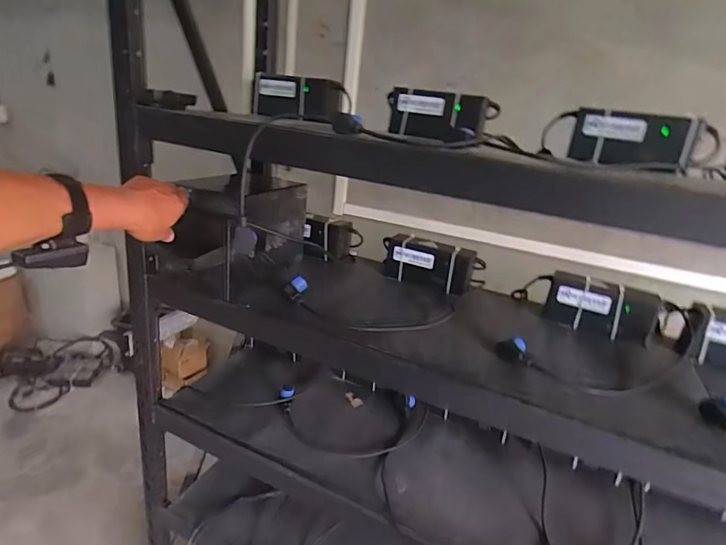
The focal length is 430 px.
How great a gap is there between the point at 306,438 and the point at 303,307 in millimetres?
303

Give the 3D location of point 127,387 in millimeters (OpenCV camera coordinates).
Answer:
(-1094, 533, 2013)

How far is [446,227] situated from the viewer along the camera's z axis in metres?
1.48

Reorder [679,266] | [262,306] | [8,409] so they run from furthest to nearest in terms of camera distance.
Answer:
1. [8,409]
2. [679,266]
3. [262,306]

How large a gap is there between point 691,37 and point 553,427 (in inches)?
41.70

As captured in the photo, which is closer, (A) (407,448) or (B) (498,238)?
(A) (407,448)

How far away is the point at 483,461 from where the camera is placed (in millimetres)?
881

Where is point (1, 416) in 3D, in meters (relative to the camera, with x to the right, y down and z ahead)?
(-1.484, 0.592, 1.780)

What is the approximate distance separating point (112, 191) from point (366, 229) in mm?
1155

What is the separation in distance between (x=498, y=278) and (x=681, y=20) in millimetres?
869

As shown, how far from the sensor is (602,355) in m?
0.70

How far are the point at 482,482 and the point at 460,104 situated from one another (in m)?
0.71

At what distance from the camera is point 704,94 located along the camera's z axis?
115.1 cm

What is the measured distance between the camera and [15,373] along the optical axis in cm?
199.8

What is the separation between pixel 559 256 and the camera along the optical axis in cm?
140.1

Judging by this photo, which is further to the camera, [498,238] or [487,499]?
[498,238]

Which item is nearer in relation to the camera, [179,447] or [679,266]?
[679,266]

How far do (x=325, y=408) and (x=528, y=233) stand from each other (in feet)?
2.81

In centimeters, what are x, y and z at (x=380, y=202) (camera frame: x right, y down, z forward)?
(6.1, -24.4, 151.2)

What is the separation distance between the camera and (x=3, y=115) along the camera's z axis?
219.5 cm

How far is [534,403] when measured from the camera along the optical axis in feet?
1.86

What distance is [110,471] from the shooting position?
62.88 inches

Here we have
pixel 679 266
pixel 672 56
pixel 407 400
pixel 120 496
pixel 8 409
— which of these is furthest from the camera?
pixel 8 409
